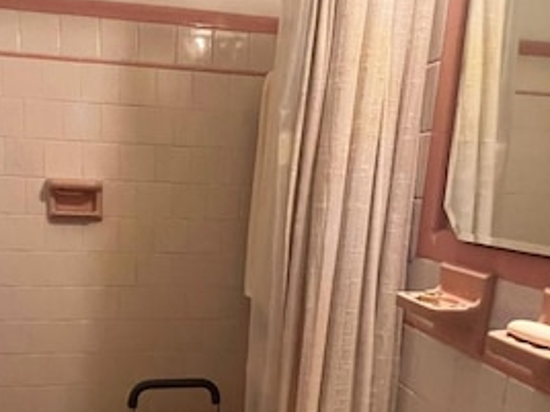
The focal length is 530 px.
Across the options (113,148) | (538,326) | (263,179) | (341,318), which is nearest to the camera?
(538,326)

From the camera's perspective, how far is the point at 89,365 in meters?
1.64

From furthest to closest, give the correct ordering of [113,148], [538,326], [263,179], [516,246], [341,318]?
[113,148] → [263,179] → [341,318] → [516,246] → [538,326]

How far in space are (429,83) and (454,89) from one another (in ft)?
0.22

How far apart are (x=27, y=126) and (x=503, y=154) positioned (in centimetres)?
128

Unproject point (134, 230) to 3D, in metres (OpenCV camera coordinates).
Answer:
(-0.44, 0.09, 1.65)

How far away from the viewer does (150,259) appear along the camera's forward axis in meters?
1.66

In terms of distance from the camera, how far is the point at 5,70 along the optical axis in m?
1.54

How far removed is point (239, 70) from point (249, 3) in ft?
0.67

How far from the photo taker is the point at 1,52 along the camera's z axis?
154 centimetres

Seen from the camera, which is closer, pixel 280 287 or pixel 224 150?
pixel 280 287

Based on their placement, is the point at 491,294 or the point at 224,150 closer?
the point at 491,294

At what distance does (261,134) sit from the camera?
1495 mm

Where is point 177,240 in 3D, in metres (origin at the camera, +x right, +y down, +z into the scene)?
(-0.32, 0.12, 1.68)

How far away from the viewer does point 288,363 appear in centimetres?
100

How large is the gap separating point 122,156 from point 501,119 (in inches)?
43.6

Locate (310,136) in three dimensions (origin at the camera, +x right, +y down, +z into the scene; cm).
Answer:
(6, -11, 99)

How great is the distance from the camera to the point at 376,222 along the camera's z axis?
38.3 inches

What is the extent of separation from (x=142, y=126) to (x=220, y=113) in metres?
0.24

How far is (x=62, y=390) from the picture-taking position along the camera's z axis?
5.31ft

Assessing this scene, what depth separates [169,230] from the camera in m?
1.67

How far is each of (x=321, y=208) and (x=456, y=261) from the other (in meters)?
0.24
